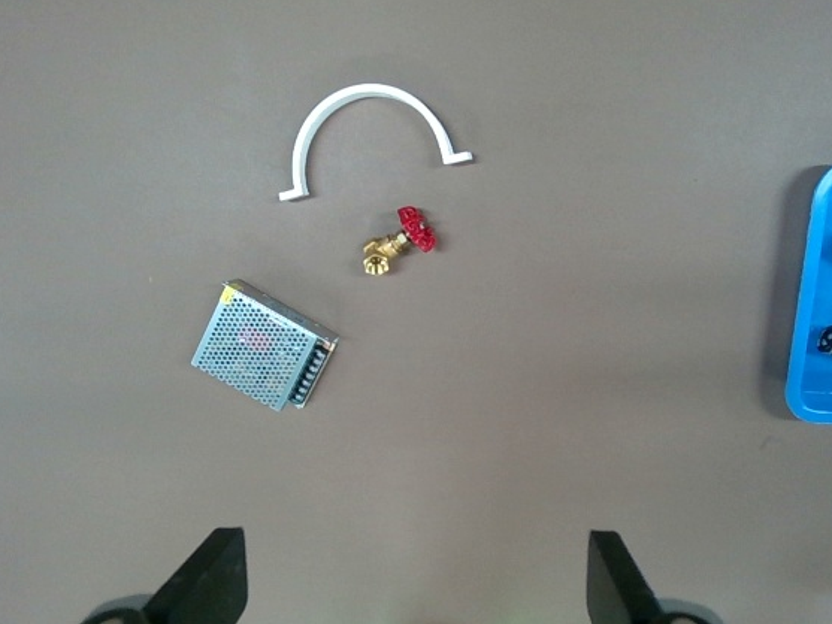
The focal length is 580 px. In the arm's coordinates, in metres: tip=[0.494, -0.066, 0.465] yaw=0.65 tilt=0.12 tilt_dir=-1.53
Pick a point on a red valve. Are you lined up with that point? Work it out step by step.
Red valve: pixel (420, 233)
Spot straight below the gripper: (473, 319)
Offset right in the picture ≈ -0.050 m
Offset up in the picture ≈ 0.093 m
Picture right, in the arm's axes = (cos(yaw), sin(yaw)) = (cos(0.65), sin(0.65)) = (0.796, 0.605)
Picture up, in the arm's axes = (-sin(yaw), cos(yaw)) = (-0.605, 0.796)
Move = offset right * picture right + offset up * picture up = -0.050 * (0.796, 0.605) + 0.093 * (-0.605, 0.796) = (-0.096, 0.044) m
Target = tip + move = (0.494, -0.066) + (-0.096, 0.044) = (0.398, -0.022) m
Distance to move = sqrt((-0.096)^2 + 0.044^2) = 0.106 m
Lined up (within 0.02 m)? 0.106 >= 0.02, so no
